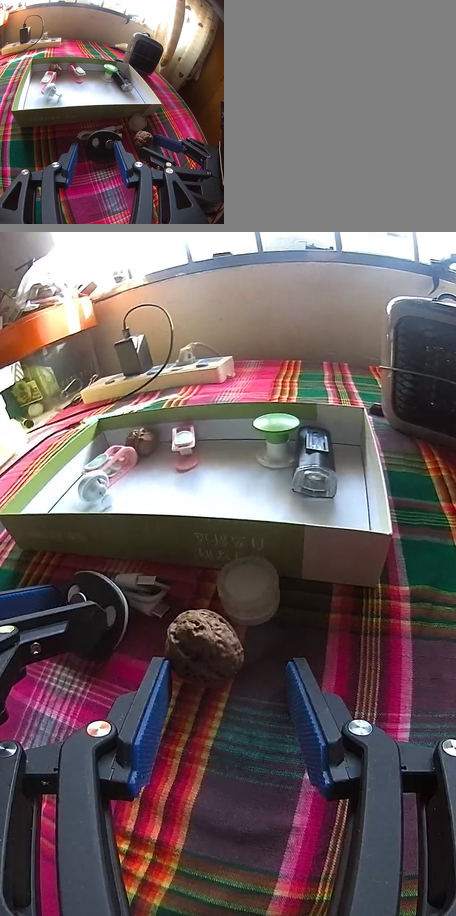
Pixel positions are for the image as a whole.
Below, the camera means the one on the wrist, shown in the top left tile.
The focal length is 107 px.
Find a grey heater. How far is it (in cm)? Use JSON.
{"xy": [144, 53], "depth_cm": 25.6}
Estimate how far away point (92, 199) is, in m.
0.093
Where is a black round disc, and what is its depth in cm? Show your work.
Pixel: (102, 145)
Edge pixels: (97, 163), (106, 130)
Apparent size = sqrt((106 - 97)**2 + (163 - 130)**2) = 34 px
True size ~ 4.0 cm
Depth = focal length * true size / apparent size = 107 * 4.0 / 34 = 12.6 cm
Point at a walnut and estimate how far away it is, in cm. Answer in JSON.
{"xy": [143, 138], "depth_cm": 13.1}
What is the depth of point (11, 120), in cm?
12.2
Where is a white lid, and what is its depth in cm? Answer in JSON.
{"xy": [137, 121], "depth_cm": 15.9}
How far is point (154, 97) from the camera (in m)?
0.190
